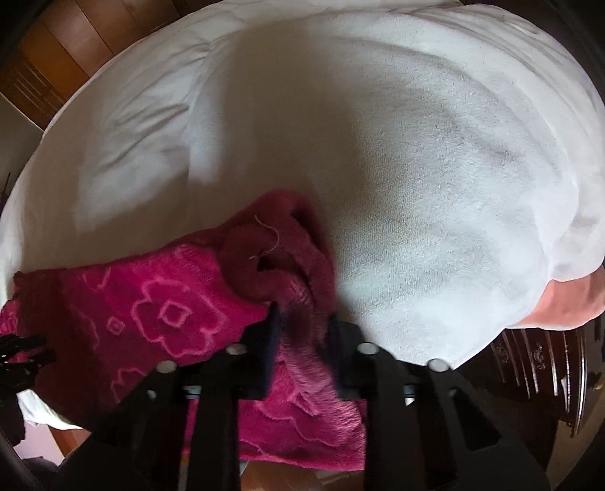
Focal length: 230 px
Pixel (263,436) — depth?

12.5 cm

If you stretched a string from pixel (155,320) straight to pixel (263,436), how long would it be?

11.9 cm

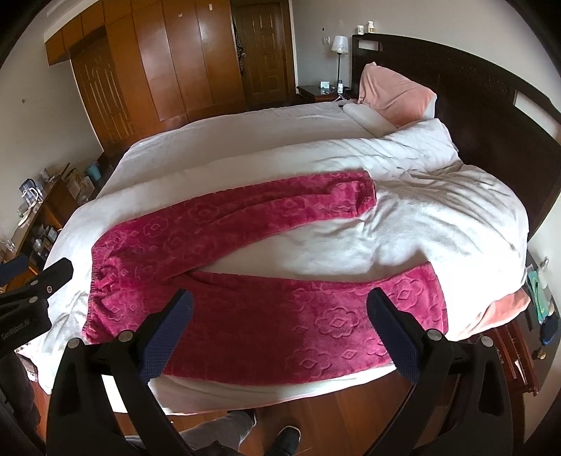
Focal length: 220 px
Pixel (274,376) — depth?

35.4 cm

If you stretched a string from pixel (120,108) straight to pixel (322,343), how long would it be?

394.8 cm

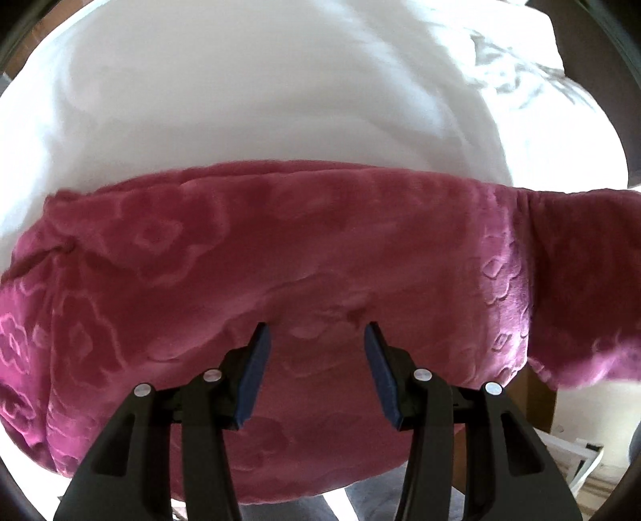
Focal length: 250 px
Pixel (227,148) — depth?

15.4 cm

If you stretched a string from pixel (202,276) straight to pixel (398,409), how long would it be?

11.4 cm

